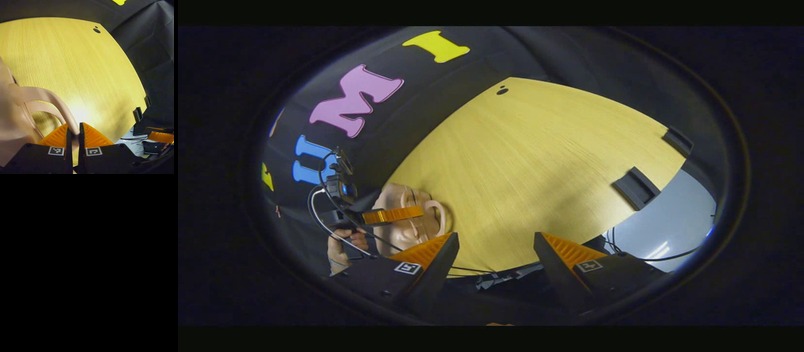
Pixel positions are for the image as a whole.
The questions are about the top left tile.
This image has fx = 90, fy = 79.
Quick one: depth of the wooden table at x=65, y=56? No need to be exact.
12 inches.
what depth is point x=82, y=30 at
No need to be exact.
16 inches.
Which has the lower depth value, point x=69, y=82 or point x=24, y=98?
Point x=24, y=98.
